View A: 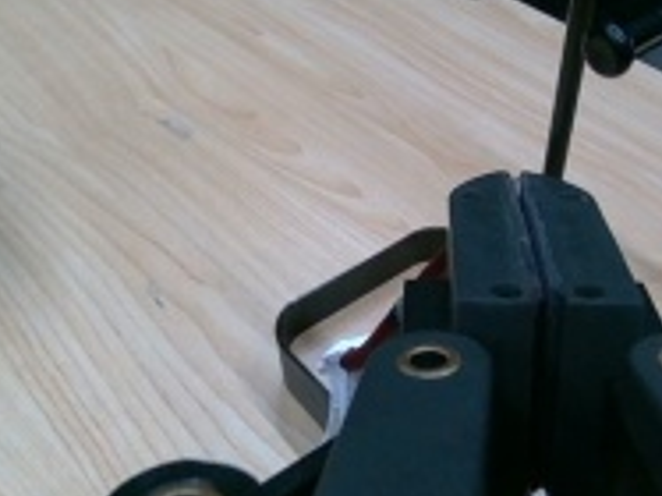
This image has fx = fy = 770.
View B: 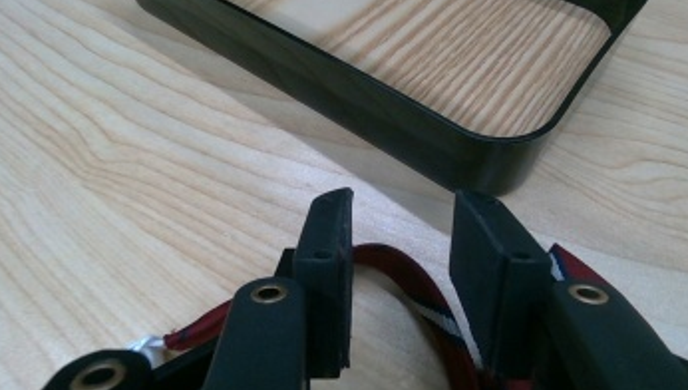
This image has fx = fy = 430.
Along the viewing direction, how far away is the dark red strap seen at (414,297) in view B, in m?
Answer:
Its depth is about 0.109m.
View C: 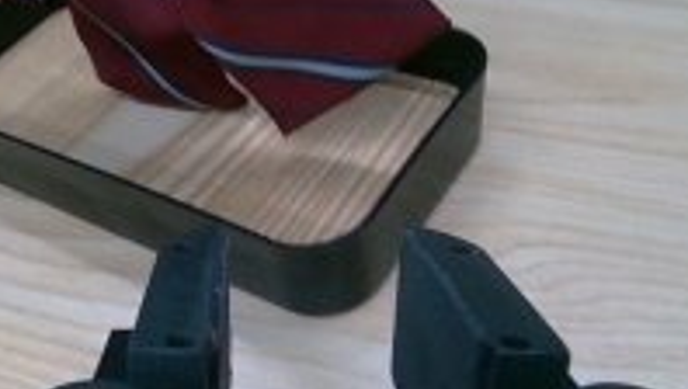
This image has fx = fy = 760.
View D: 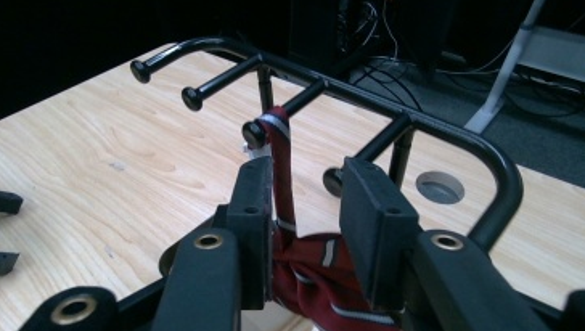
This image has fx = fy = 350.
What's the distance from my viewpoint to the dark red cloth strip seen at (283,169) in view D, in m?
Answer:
About 0.165m.
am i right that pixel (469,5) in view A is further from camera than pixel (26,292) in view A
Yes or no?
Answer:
Yes
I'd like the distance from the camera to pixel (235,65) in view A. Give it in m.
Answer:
Close to 0.496m.
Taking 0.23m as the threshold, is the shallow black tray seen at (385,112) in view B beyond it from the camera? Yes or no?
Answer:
No
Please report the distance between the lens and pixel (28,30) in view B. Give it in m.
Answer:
Roughly 0.203m from the viewpoint.
